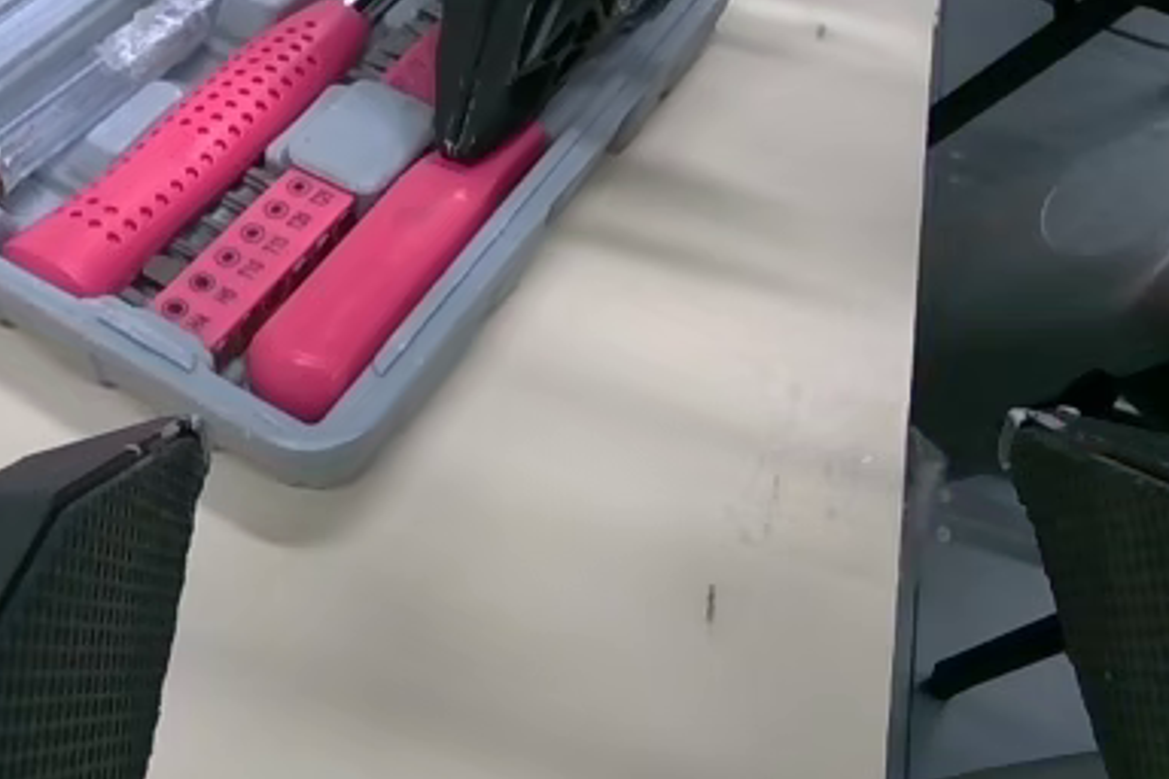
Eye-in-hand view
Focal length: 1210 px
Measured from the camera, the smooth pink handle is 23 centimeters away.
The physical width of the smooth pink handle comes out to 2 centimeters.
